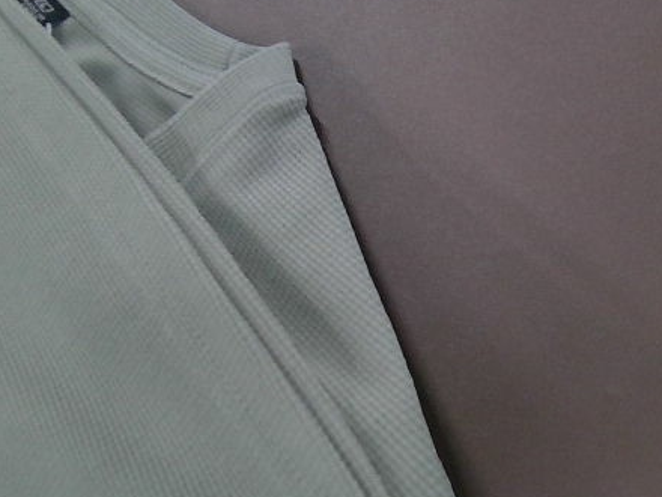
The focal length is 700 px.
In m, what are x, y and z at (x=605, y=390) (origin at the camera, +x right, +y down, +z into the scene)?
(0.079, 0.041, 0.195)

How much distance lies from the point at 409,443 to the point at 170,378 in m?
0.07

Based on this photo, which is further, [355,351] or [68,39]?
[68,39]

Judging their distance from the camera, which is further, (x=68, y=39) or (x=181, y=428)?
(x=68, y=39)

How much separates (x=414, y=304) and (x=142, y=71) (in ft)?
0.41

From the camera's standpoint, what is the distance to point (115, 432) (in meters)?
0.21

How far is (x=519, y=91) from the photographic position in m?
0.22

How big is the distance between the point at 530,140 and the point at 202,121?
0.348ft

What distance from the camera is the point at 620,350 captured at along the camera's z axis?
0.642 ft

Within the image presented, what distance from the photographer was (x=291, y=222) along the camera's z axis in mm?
218

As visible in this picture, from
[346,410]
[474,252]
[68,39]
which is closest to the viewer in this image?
[346,410]

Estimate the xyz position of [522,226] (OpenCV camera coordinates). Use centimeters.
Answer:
(5.8, -0.7, 20.8)

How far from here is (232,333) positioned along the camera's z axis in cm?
19.4

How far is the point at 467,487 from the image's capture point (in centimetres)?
20.1

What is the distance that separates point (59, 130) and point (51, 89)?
0.01 m

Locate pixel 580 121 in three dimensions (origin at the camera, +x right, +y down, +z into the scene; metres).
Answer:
(0.076, -0.039, 0.209)

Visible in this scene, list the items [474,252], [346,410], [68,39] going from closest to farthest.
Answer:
1. [346,410]
2. [474,252]
3. [68,39]

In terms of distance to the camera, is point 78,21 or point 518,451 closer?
point 518,451

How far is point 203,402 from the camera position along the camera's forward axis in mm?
196

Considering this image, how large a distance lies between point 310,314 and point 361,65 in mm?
84

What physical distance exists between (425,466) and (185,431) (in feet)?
0.23

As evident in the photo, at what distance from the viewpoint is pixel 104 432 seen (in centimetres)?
21.0

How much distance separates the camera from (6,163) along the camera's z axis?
237 mm
